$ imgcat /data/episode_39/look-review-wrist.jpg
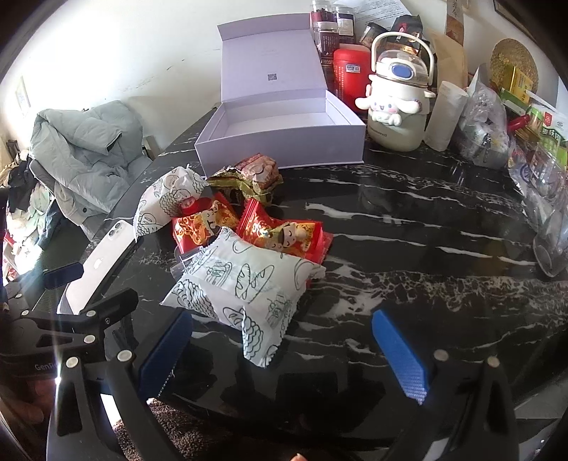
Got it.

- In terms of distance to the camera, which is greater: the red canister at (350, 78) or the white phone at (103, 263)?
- The red canister
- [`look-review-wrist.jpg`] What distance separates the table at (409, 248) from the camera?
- 187 mm
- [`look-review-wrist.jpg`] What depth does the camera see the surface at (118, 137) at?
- 586 mm
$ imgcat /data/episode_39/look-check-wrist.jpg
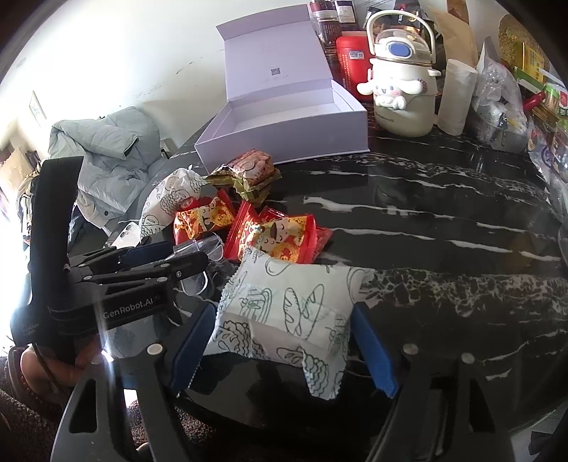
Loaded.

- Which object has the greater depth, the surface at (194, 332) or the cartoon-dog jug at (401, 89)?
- The cartoon-dog jug at (401, 89)
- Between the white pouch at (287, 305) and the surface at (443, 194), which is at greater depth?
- The surface at (443, 194)
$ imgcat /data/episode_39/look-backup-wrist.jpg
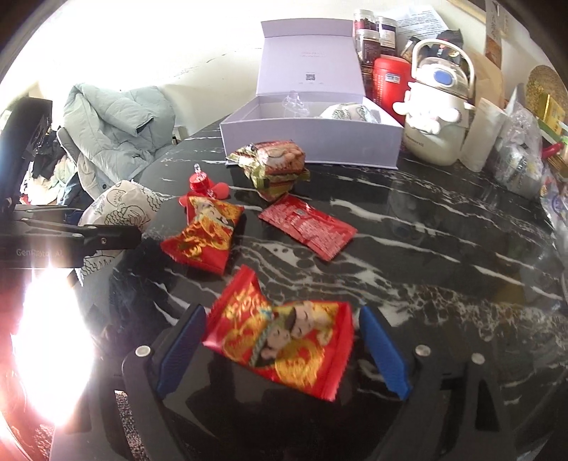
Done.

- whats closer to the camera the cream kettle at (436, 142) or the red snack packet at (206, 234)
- The red snack packet
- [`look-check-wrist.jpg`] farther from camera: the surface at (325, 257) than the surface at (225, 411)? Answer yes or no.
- Yes
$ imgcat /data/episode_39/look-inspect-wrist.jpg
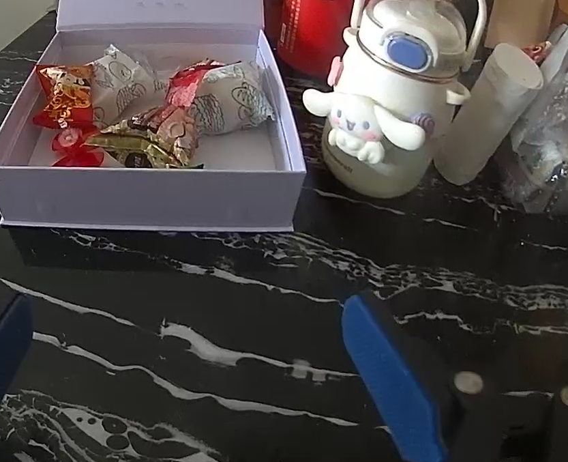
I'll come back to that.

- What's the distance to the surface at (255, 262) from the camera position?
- 295 mm
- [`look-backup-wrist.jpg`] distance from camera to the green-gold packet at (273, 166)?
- 168 mm
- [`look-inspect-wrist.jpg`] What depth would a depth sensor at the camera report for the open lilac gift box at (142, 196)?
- 267 mm
